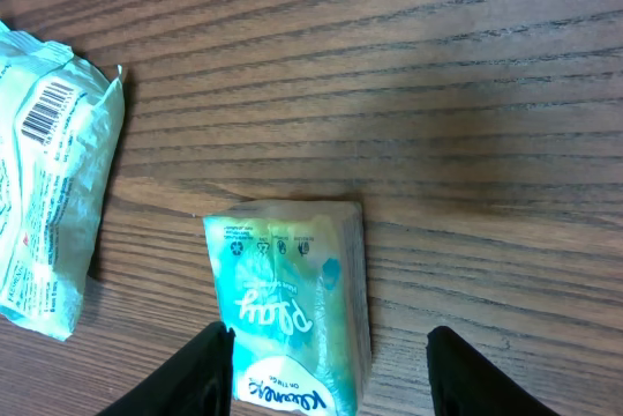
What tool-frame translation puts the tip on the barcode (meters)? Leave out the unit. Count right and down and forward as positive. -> [-0.112, -0.042, 0.066]
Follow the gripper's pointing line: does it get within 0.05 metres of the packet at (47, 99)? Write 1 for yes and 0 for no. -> 0
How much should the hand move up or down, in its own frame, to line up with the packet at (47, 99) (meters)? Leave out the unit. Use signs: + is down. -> -0.050
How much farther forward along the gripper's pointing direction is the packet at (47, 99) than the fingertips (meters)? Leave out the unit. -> 0.070
